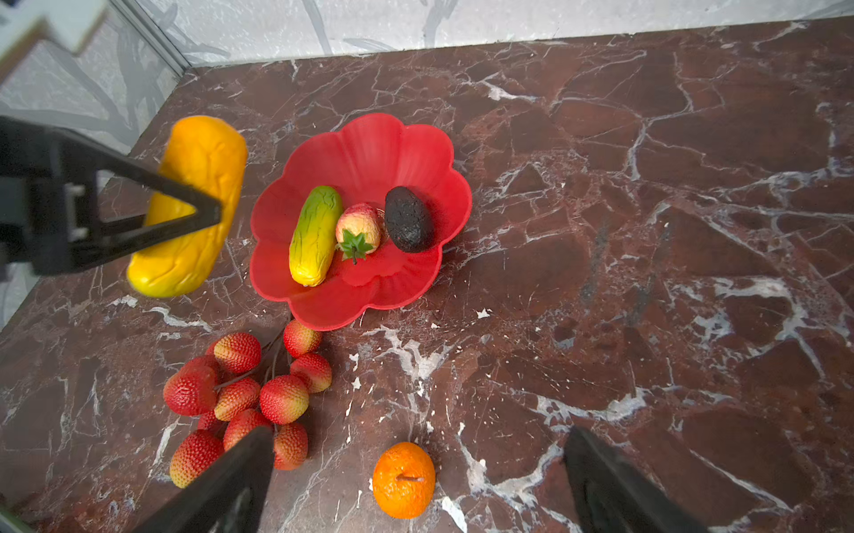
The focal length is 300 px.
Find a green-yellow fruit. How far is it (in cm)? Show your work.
Position in the image: (312, 243)
Opposite edges: (302, 284), (330, 186)
Size in the image = √((330 - 302)² + (284 - 186)²) = 102 px
Actual size ≈ 11.7 cm
Distance = focal length × actual size / size in the image = 300 × 11.7 / 102 = 34.4 cm
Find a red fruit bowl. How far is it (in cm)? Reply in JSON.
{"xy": [380, 154], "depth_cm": 38.7}
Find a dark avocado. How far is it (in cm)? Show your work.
Position in the image: (407, 219)
Opposite edges: (384, 219), (431, 219)
Size in the image = 431 - 384 = 47 px
Actual size ≈ 4.9 cm
Distance = focal length × actual size / size in the image = 300 × 4.9 / 47 = 31.3 cm
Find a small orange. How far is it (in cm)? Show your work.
Position in the image: (404, 472)
Opposite edges: (372, 480), (435, 480)
Size in the image = 435 - 372 = 63 px
Actual size ≈ 4.8 cm
Distance = focal length × actual size / size in the image = 300 × 4.8 / 63 = 22.9 cm
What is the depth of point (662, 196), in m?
0.31
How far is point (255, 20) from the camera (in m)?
0.57
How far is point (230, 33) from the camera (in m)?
0.60
